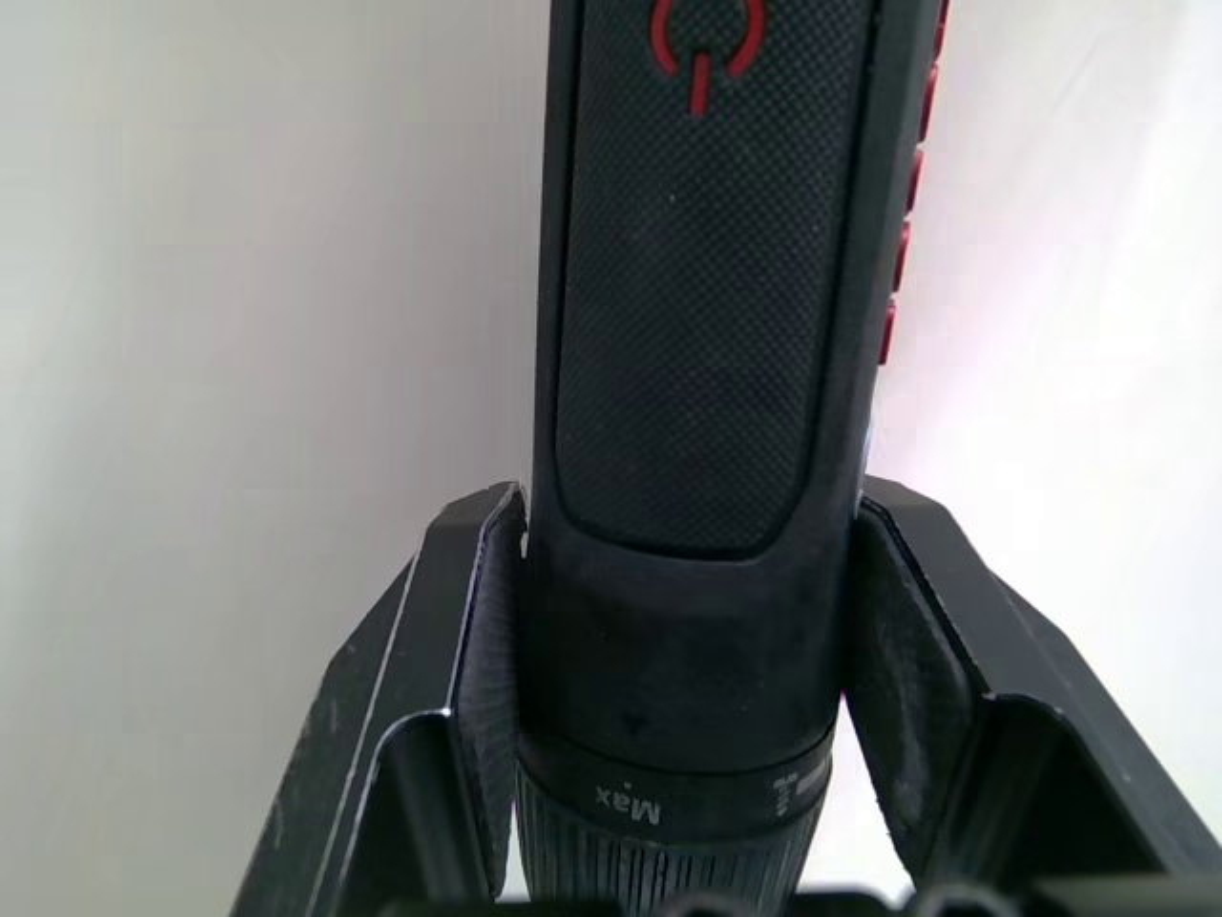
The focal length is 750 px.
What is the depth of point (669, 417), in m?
0.068
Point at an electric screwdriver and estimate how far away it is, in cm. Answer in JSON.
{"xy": [732, 142], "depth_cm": 6.2}
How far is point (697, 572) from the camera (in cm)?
7.1
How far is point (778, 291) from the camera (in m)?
0.064
